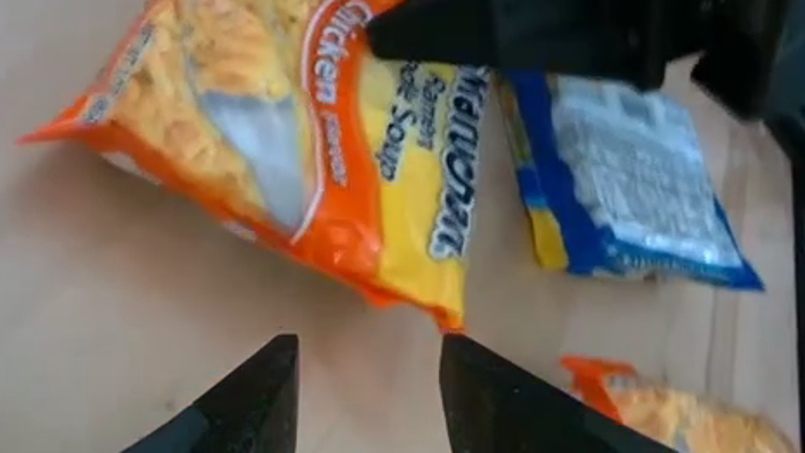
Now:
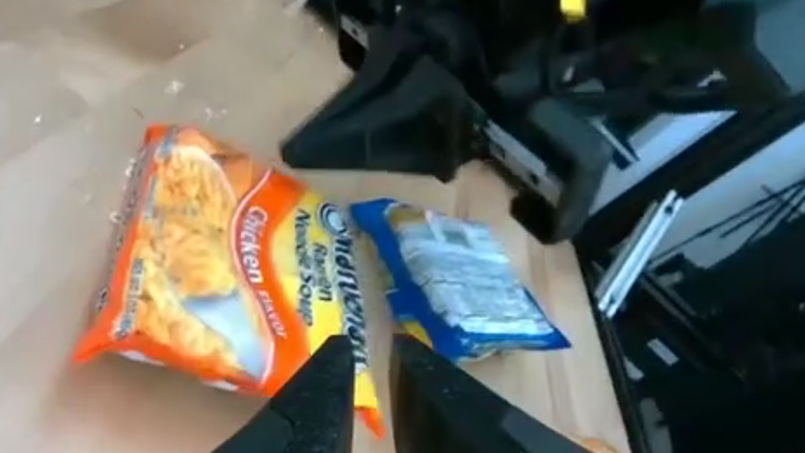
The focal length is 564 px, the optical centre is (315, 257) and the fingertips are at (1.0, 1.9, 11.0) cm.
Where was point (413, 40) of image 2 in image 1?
out of view
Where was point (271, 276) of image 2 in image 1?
[350, 100]
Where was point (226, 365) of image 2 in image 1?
[244, 200]
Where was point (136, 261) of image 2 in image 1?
[146, 26]
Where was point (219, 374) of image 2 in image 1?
[233, 211]
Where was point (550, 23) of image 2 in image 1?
out of view
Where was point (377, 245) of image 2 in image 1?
[520, 101]
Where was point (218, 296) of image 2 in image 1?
[256, 102]
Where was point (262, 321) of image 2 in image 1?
[316, 155]
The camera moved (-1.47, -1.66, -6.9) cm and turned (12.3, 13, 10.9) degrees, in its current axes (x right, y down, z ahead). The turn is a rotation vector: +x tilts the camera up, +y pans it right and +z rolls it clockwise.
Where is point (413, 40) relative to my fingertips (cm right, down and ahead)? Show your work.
Match in image 1: out of view, so can't triangulate
Depth ~ 25.8 cm
Right of the camera = (x - centre x) * depth / focal length = (413 - 315) * 25.8 / 564 = 4.5 cm
Down from the camera = (y - centre y) * depth / focal length = (40 - 257) * 25.8 / 564 = -9.9 cm
Offset = (right, down, depth) - fingertips = (4.5, -9.9, 25.8) - (1.0, 1.9, 11.0) = (3.5, -11.8, 14.8) cm
Between the fingers? no
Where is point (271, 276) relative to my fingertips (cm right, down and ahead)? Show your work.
Match in image 1: (350, 100)
Lens distortion: small
Without the rotation = (350, 100) rotated by (-12.3, -13, -10.9) degrees = (204, 232)
Shift in x = 204 - 271 = -67 px
Pixels from centre = 204 - 315 = -111 px
Depth = (focal length * move right - pixels from centre * move ahead) / shift = (564 * (-1.47) - (-111) * (-6.9)) / (-67) = (-829.08 - 765.9) / (-67) = -1594.98 / (-67) = 23.8 cm
Right of the camera = (x - centre x) * depth / focal length = (271 - 315) * 23.8 / 564 = -1.9 cm
Down from the camera = (y - centre y) * depth / focal length = (276 - 257) * 23.8 / 564 = 0.8 cm
Offset = (right, down, depth) - fingertips = (-1.9, 0.8, 23.8) - (1.0, 1.9, 11.0) = (-2.9, -1.1, 12.8) cm
Between the fingers? no
